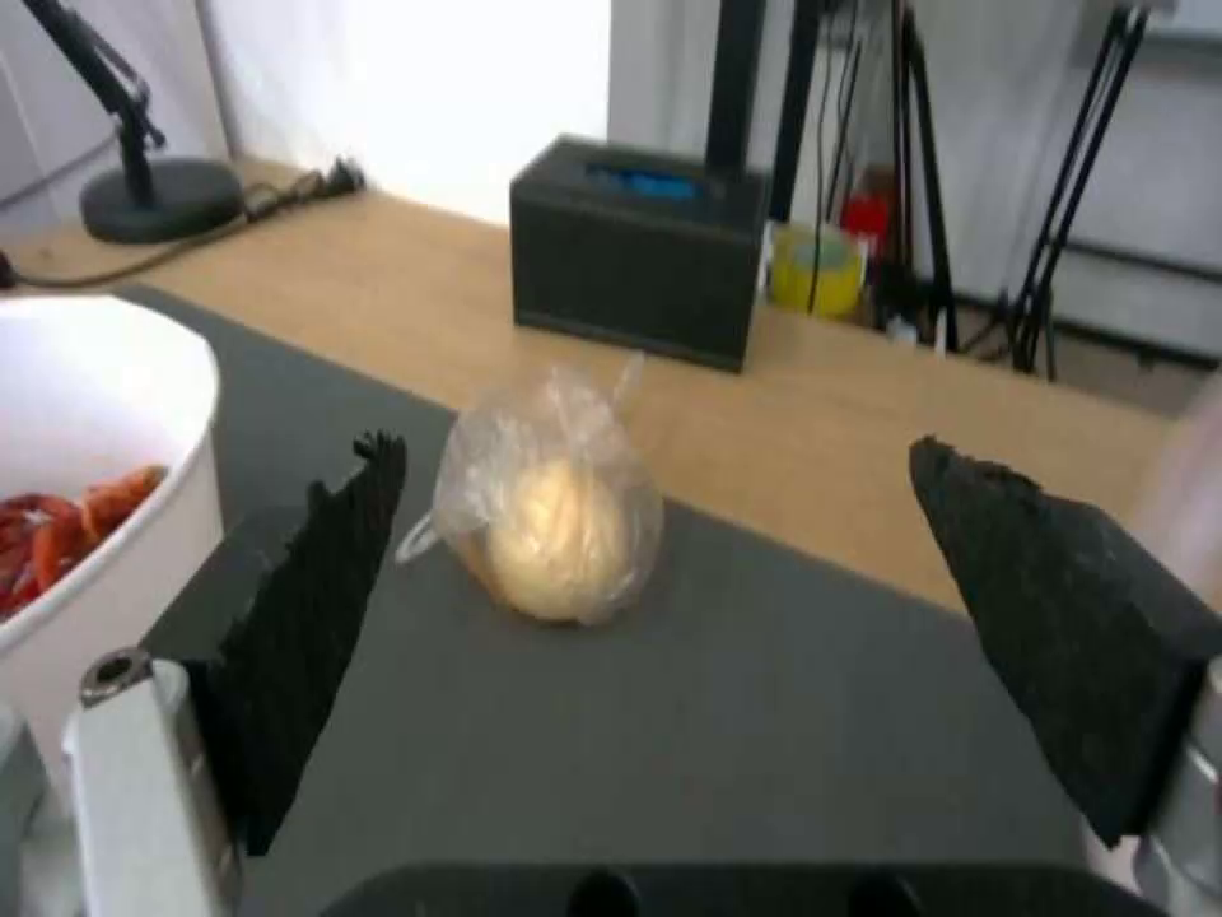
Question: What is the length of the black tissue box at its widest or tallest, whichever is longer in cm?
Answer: Best guess, 19.8 centimetres.

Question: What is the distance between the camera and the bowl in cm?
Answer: Estimated at 34.1 centimetres.

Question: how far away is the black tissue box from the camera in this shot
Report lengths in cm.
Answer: About 48.4 centimetres.

